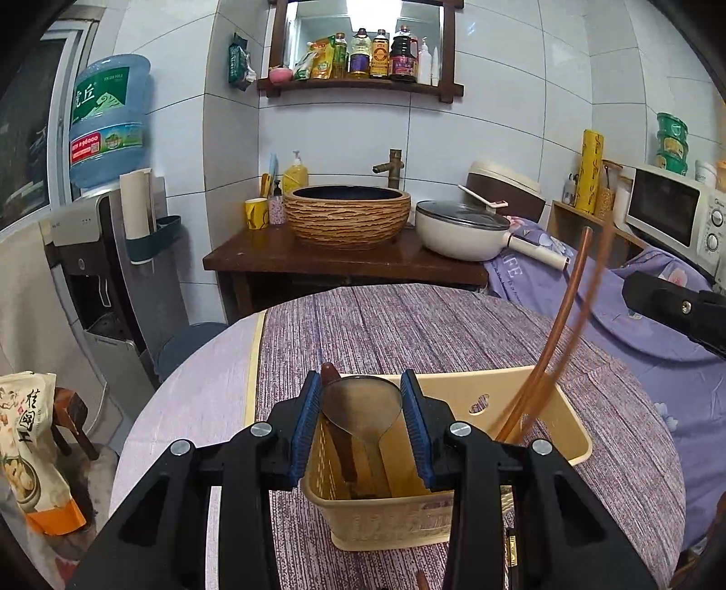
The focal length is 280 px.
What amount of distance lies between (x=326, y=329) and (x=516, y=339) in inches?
12.69

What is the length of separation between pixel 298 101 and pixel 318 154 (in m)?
0.244

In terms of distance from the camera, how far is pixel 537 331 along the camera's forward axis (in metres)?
0.446

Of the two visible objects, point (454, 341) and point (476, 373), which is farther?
point (454, 341)

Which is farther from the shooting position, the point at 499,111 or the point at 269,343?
the point at 499,111

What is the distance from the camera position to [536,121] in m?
0.811

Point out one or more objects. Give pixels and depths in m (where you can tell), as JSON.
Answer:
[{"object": "round table", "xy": [409, 327], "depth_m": 0.448}, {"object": "cream plastic basket", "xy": [570, 436], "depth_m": 0.111}, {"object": "metal spoon", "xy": [363, 404], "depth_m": 0.112}, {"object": "dark brown wooden handle", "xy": [344, 456]}]

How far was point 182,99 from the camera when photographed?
50.1 centimetres

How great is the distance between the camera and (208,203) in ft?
2.252

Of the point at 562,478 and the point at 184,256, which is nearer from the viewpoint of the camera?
the point at 562,478

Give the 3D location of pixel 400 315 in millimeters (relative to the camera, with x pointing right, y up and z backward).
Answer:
(66, -17, -476)

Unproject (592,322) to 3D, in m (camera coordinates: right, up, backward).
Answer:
(0.602, -0.043, -0.543)

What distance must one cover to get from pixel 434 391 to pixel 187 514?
0.440 ft

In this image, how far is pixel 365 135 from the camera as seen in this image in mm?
919

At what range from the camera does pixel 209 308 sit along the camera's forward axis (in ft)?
2.805

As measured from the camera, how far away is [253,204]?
2.907ft

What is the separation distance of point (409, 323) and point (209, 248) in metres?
0.649

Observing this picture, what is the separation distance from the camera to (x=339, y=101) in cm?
84.9
